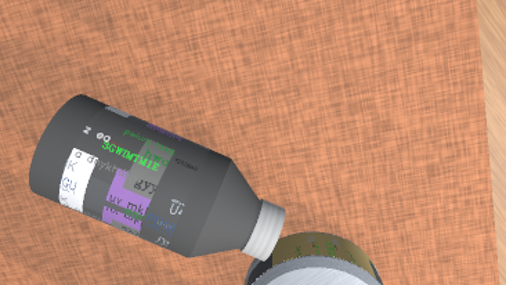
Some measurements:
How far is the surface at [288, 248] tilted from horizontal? 90°
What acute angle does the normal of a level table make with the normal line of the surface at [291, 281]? 0°
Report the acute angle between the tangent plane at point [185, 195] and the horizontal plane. 28°
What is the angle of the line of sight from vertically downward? 16°
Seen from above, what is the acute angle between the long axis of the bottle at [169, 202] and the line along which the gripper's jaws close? 24°
